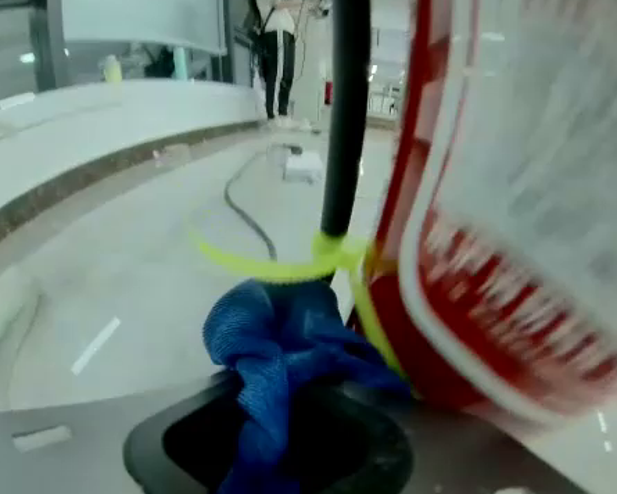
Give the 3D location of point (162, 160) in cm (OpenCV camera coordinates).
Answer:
(-61.4, -39.7, 75.8)

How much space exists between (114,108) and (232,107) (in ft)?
3.248

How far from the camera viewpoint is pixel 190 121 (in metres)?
1.016

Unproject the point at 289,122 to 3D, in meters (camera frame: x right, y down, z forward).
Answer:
(-0.139, -1.069, 1.695)

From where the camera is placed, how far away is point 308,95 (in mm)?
2389

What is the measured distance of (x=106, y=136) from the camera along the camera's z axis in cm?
55.7

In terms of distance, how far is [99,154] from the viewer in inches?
21.41

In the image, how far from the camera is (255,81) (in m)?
1.873

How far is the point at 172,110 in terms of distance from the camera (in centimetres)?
87.2

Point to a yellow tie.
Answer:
(289, 272)

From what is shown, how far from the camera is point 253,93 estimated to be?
1671mm

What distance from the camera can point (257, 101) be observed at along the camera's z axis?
176.8 centimetres

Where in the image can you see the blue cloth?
(271,348)
